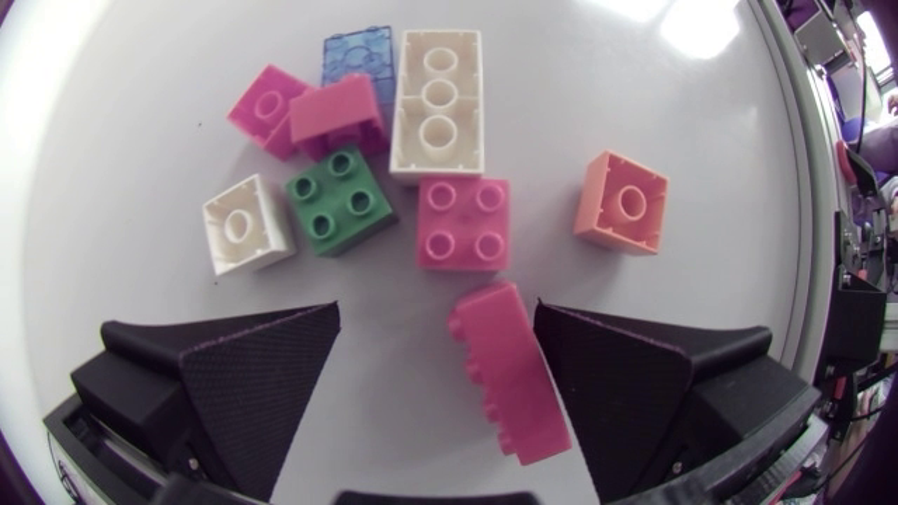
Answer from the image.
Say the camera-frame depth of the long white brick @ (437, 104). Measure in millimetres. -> About 114 millimetres from the camera.
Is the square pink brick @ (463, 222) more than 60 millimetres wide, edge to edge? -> No
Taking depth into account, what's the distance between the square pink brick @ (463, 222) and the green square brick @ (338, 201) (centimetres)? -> Just about 4.4 centimetres.
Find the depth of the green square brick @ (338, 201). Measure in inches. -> The depth is 4.3 inches.
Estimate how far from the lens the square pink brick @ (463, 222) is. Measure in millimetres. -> The square pink brick @ (463, 222) sits about 105 millimetres away.
